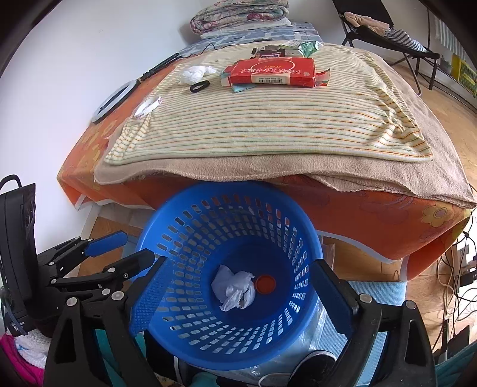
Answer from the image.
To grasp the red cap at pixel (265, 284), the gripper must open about 0.049 m.
